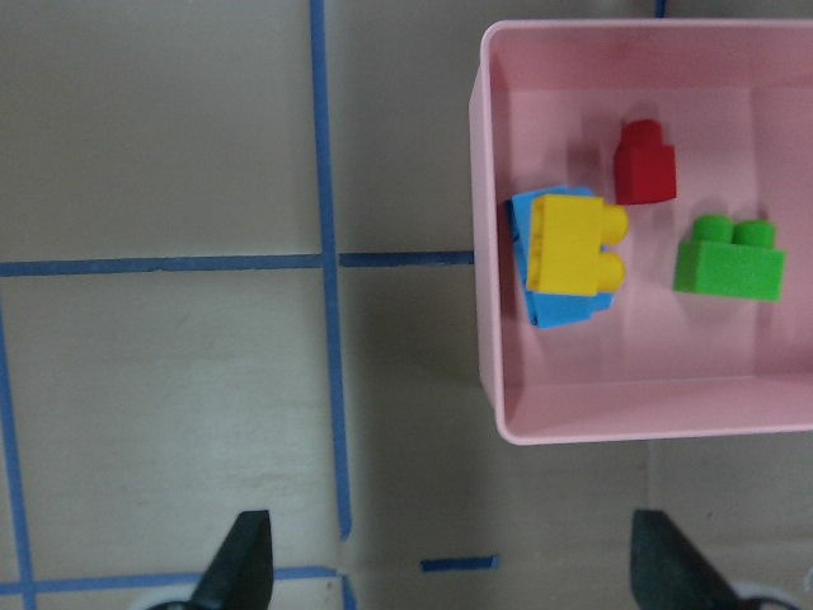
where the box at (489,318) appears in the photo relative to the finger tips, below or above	above
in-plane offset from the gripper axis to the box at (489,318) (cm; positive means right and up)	[3.4, 2.8]
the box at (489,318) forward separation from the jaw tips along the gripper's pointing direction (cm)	20.1
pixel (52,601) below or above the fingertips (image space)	below
